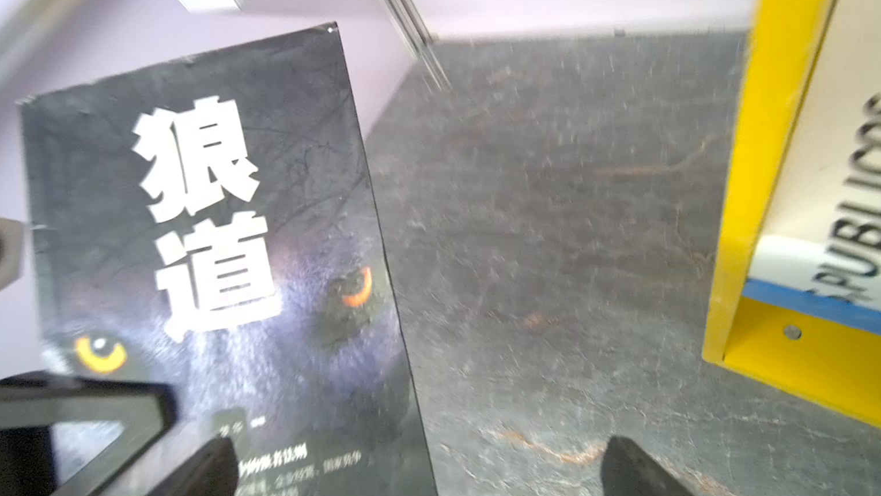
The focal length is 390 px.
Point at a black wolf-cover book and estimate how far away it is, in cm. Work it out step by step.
Position in the image: (214, 275)
Edge pixels: (45, 362), (390, 288)
Size in the image = sqrt((390 - 45)^2 + (362 - 288)^2) = 353 px
Actual size ≈ 14.6 cm
Depth = focal length * actual size / size in the image = 390 * 14.6 / 353 = 16.1 cm
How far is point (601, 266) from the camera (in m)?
0.372
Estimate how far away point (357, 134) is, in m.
0.169
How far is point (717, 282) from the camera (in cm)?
19.7
